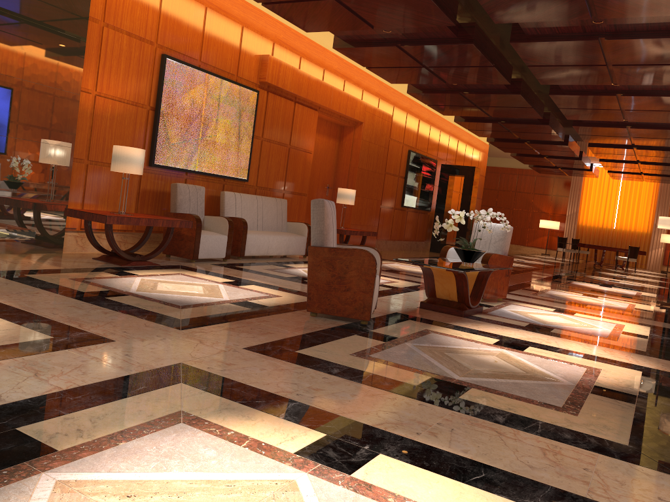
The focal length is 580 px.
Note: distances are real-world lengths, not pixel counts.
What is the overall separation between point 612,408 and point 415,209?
1242cm

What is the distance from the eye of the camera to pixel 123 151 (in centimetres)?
619

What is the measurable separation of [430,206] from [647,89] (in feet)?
25.1

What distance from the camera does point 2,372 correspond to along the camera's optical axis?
2.56 metres

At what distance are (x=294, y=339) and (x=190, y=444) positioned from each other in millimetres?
1797

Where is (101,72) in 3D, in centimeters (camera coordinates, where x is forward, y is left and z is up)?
(673, 271, 181)

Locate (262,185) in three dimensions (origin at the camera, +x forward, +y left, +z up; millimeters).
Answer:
(9642, 1202, 697)

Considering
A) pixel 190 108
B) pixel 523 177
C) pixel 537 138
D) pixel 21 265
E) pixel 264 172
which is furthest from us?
pixel 523 177

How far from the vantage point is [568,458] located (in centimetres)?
239

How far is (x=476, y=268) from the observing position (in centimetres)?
559

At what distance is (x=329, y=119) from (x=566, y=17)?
594 centimetres

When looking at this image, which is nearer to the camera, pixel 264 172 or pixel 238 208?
pixel 238 208

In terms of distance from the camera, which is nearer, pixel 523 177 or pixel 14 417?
pixel 14 417

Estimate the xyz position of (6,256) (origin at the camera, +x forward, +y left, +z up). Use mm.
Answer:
(5815, 3291, -288)

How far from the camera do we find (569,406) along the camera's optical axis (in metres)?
3.14

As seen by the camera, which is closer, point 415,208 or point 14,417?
point 14,417

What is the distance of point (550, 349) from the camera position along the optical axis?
4.63 m

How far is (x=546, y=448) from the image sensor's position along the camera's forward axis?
8.14 feet

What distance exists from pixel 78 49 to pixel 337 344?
4.68 metres

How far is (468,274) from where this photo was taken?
6282 millimetres

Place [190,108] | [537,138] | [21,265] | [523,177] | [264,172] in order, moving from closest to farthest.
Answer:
[21,265]
[190,108]
[264,172]
[537,138]
[523,177]

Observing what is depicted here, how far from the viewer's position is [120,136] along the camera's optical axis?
23.2 feet

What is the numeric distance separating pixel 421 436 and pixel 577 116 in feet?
34.1
